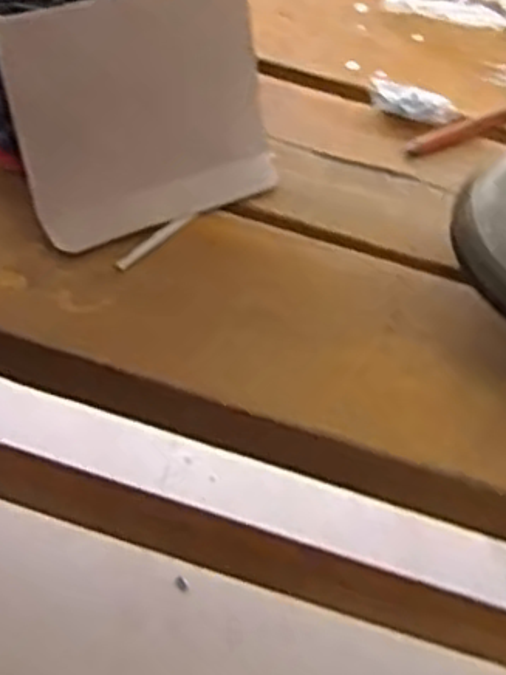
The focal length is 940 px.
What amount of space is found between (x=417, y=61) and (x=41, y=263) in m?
0.245

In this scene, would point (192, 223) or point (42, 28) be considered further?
point (192, 223)

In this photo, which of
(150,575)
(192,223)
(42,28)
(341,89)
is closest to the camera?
(42,28)

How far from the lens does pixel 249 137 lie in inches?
17.68

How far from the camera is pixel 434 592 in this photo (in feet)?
1.778

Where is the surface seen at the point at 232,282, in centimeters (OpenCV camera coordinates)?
(-0.9, -2.4, 41.2)

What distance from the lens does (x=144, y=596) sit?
0.763 meters

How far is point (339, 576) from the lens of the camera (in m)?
0.550

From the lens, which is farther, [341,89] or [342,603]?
[342,603]

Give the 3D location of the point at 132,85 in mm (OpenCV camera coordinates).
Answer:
(-54, -111, 414)

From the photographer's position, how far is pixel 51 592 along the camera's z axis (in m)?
0.771

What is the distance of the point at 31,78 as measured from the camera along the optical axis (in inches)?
15.45

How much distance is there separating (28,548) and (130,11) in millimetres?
511

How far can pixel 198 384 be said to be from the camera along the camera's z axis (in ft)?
1.281

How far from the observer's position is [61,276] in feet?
1.349

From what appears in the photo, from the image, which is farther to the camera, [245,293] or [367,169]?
[367,169]

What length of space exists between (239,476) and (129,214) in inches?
17.55

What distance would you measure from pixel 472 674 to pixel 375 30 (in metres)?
0.492

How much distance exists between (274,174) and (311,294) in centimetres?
7.4

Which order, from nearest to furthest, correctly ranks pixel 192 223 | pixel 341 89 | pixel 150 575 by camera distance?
pixel 192 223, pixel 341 89, pixel 150 575

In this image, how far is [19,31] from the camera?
37.9 centimetres

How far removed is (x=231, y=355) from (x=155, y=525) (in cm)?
20.6

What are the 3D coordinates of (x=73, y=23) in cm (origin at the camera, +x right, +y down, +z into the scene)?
(-7.5, -13.0, 38.8)
